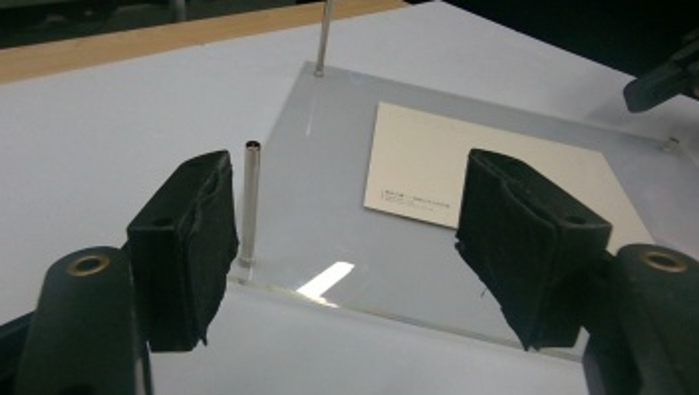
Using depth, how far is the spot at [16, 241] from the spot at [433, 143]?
approximately 26.9 centimeters
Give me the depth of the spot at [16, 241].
approximately 18.8 centimeters
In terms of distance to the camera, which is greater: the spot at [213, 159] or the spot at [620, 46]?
the spot at [620, 46]
